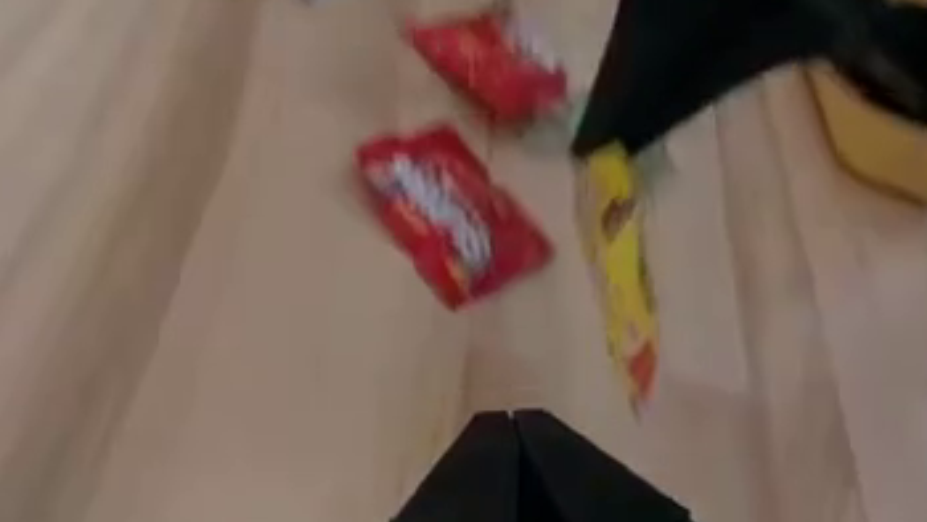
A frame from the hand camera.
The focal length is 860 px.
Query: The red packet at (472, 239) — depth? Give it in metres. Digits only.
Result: 0.353
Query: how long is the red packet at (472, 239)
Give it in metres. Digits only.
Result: 0.080
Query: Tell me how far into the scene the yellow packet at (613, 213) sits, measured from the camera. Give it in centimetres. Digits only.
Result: 25.5
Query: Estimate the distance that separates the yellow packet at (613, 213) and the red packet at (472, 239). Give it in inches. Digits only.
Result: 4.1
